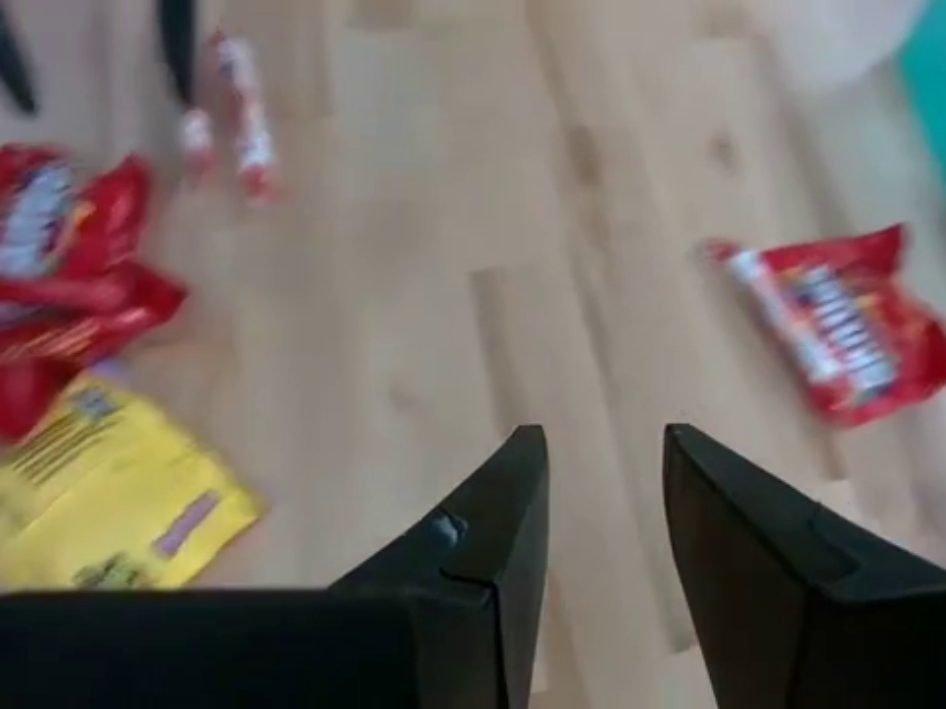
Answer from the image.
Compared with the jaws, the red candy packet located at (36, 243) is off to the left.
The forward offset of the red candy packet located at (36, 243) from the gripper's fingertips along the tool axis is 12 cm.
